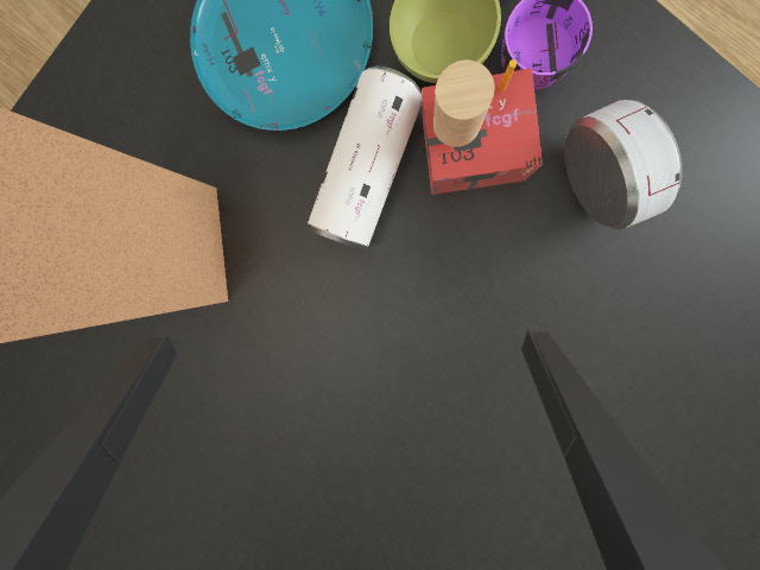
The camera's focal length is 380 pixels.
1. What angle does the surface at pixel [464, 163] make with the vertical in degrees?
90 deg
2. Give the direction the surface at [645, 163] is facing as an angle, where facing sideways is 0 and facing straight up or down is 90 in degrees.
82 deg
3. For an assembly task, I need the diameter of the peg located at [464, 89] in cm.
3 centimetres
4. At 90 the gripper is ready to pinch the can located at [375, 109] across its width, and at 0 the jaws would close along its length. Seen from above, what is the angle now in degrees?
68 deg
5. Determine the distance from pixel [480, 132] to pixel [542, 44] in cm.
11 centimetres
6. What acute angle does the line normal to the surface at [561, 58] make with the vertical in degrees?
0 deg
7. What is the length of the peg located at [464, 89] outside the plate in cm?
5 centimetres
